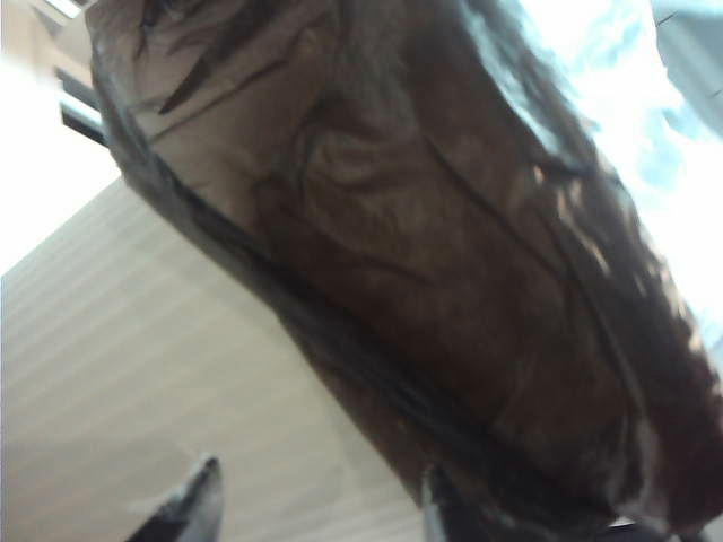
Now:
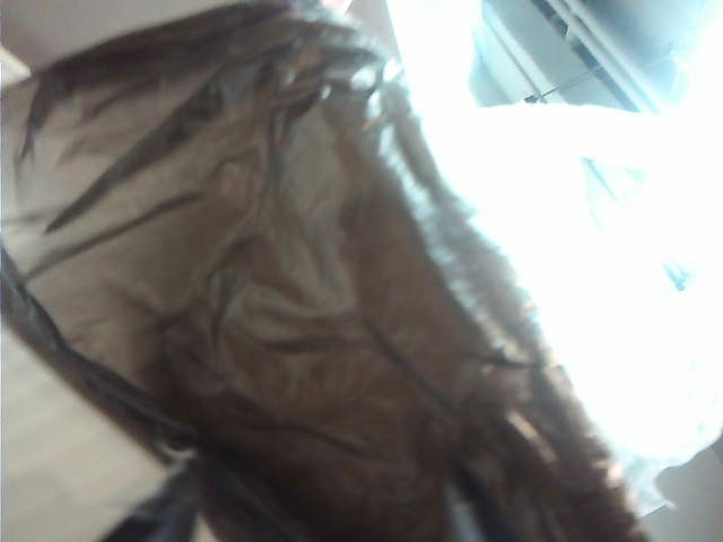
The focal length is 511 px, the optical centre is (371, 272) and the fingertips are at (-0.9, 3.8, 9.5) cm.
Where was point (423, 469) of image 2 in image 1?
[485, 292]
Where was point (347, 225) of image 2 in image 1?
[408, 57]
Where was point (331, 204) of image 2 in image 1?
[394, 42]
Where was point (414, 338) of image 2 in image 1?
[469, 153]
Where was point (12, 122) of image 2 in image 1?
[130, 27]
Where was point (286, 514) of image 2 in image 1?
[367, 346]
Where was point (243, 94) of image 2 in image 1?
out of view
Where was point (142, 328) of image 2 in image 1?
[241, 190]
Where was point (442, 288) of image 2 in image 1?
[493, 97]
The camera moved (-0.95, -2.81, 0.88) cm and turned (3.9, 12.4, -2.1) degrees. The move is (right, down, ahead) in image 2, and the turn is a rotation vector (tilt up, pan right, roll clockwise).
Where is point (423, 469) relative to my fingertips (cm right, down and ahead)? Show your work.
In image 1: (485, 292)
Lens distortion: small
With the camera's turn undone = (485, 292) rotated by (-3.9, -12.4, 2.1) degrees = (371, 328)
Shift in y = 328 - 469 = -141 px
Pixels from centre = 328 - 272 = 56 px
Depth = (focal length * move down - pixels from centre * move ahead) / shift = (511 * (-2.81) - 56 * 0.88) / (-141) = (-1435.91 - 49.28) / (-141) = -1485.19 / (-141) = 10.5 cm
Right of the camera = (x - centre x) * depth / focal length = (423 - 371) * 10.5 / 511 = 1.1 cm
Down from the camera = (y - centre y) * depth / focal length = (469 - 272) * 10.5 / 511 = 4.0 cm
Offset = (right, down, depth) - fingertips = (1.1, 4.0, 10.5) - (-0.9, 3.8, 9.5) = (2.0, 0.2, 1.0) cm
Would closing now pinch that exact spot? maybe
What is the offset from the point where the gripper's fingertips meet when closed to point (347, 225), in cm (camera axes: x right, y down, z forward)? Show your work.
In image 1: (408, 57)
Lens distortion: small
With the camera's turn undone = (408, 57) rotated by (-3.9, -12.4, 2.1) degrees = (304, 95)
Shift in y = 95 - 225 = -130 px
Pixels from centre = 95 - 272 = -177 px
Depth = (focal length * move down - pixels from centre * move ahead) / shift = (511 * (-2.81) - (-177) * 0.88) / (-130) = (-1435.91 - (-155.76)) / (-130) = -1280.15 / (-130) = 9.8 cm
Right of the camera = (x - centre x) * depth / focal length = (347 - 371) * 9.8 / 511 = -0.5 cm
Down from the camera = (y - centre y) * depth / focal length = (225 - 272) * 9.8 / 511 = -0.9 cm
Offset = (right, down, depth) - fingertips = (-0.5, -0.9, 9.8) - (-0.9, 3.8, 9.5) = (0.4, -4.7, 0.3) cm
Would closing now pinch that exact spot? no
